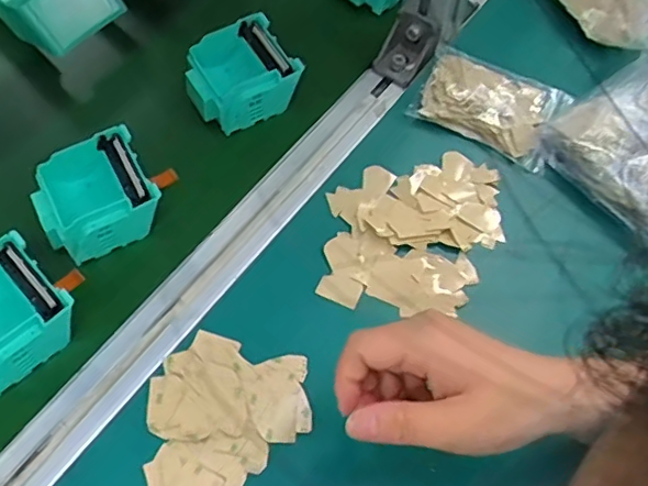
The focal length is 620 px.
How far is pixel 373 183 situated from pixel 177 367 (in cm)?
19.5

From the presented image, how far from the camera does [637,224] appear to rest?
44.3 centimetres

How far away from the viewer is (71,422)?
1.266 ft

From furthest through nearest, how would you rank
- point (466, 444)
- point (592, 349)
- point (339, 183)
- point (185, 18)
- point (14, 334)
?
point (185, 18)
point (339, 183)
point (592, 349)
point (14, 334)
point (466, 444)

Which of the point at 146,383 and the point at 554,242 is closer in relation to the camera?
the point at 146,383

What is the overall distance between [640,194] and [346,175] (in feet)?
0.697

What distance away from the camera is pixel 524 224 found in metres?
0.453

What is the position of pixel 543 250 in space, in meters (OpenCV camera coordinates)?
(0.157, 0.005, 0.445)

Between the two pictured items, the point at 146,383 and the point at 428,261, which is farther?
the point at 428,261

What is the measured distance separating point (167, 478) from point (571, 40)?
471 millimetres

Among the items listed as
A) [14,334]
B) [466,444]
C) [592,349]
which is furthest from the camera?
[592,349]

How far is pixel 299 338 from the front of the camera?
41.6 centimetres

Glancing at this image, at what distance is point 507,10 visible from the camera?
558mm

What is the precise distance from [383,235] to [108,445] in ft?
0.745

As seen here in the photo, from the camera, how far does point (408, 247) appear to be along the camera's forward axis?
0.443 metres

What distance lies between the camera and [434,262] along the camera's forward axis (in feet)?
1.440

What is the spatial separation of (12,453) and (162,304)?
0.415 ft

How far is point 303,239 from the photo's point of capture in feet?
1.469

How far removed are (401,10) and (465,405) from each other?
0.345 meters

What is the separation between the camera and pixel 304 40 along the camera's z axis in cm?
51.8

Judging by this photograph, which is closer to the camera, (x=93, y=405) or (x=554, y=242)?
(x=93, y=405)

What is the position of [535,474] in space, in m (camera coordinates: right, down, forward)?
(0.119, 0.130, 0.348)

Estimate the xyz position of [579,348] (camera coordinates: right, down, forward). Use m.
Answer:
(0.177, 0.073, 0.429)
